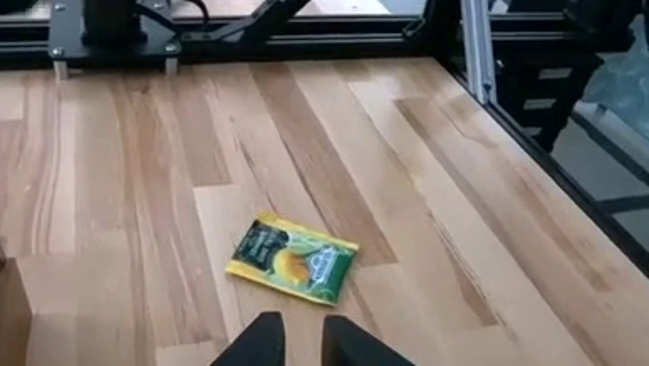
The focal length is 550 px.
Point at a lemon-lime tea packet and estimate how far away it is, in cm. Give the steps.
Location: (290, 259)
Opposite edges: (242, 240), (345, 277)
Size in the image = sqrt((345 - 242)**2 + (277 - 240)**2) = 109 px
Physical size ~ 7.6 cm
Depth = focal length * physical size / size in the image = 550 * 7.6 / 109 = 38.3 cm
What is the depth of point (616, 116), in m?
2.341
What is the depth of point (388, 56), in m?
0.622
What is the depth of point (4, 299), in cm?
27.6
